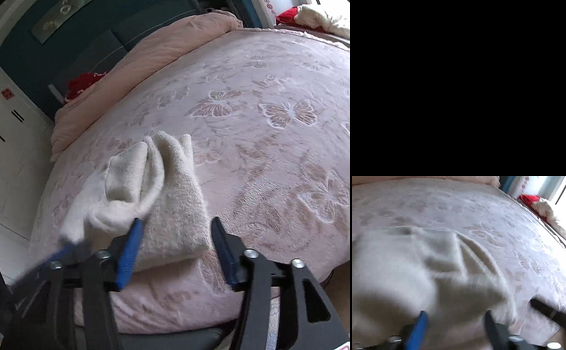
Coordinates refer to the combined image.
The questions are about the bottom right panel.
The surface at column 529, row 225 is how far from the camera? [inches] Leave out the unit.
28.5
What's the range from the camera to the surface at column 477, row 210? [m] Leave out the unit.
0.596
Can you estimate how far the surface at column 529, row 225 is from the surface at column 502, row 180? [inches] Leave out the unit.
53.0
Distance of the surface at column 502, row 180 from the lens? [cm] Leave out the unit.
162.7
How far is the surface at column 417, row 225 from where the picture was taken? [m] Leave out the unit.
0.376
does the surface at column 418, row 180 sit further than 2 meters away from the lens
No.
